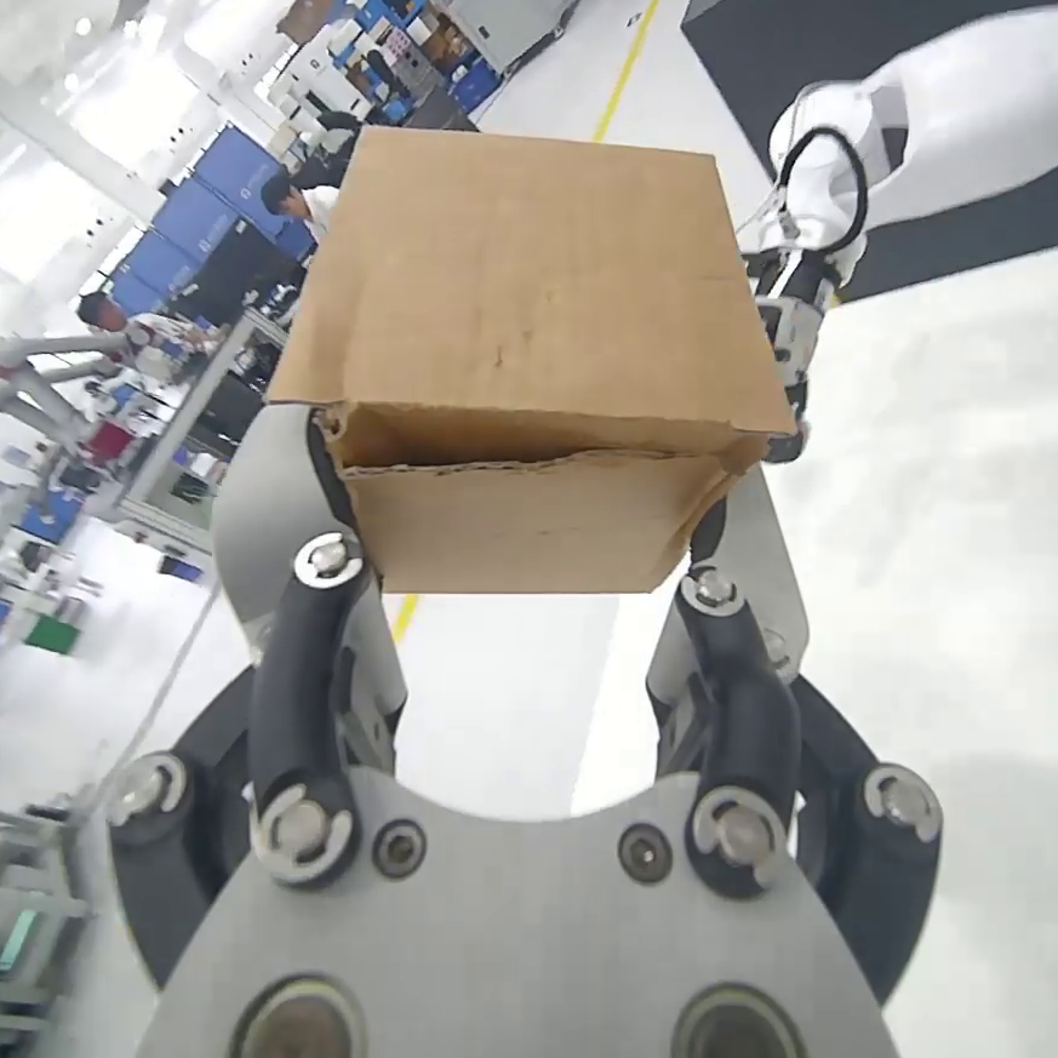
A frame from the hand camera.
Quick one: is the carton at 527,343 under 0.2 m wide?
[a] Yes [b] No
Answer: a
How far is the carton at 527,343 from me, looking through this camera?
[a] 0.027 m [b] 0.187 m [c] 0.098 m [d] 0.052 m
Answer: c
